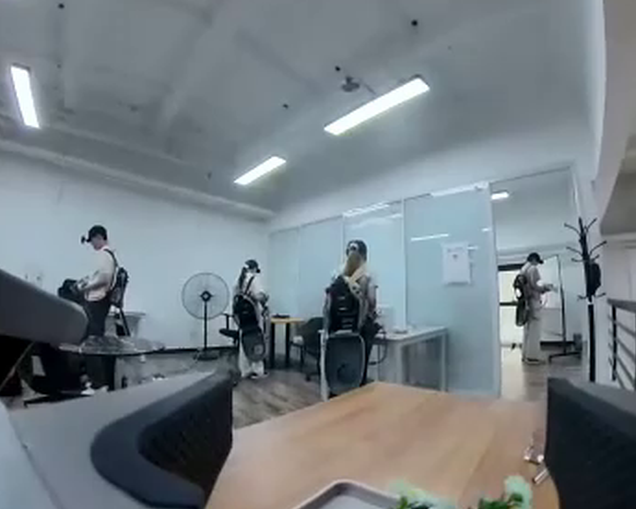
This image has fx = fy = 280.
Is pixel <369, 338> more distant from the camera than 20 feet?
No.

What's the z-distance of pixel <347, 294> from the camera? No need to be exact. Write numbers in words.
Eight feet.

Find the depth of pixel <376, 329>. No need to be exact. Write numbers in words.
Eight feet.

Could you figure out which of pixel <483, 155> and pixel <367, 11> is farther away?
Pixel <483, 155>.

Looking at this photo, what's the depth of pixel <408, 190>? No need to be exact. Write numbers in words.
Eleven feet.

What's the range from the camera to pixel <450, 378>? No need to be exact. Write numbers in words.
Nine feet.

